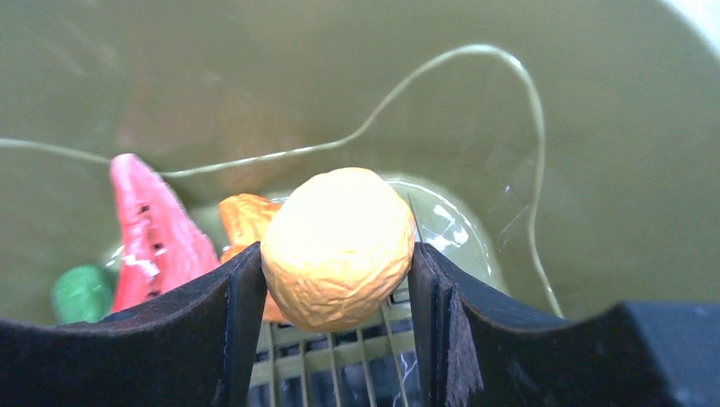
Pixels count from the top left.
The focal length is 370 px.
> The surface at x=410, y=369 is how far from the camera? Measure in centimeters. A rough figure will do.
19
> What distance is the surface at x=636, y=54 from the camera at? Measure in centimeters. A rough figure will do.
10
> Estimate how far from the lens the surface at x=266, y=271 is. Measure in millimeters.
123
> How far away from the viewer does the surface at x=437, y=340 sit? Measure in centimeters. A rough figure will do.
9
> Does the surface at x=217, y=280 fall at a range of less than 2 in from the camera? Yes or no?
No.
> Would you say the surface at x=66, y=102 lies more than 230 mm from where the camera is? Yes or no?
No.
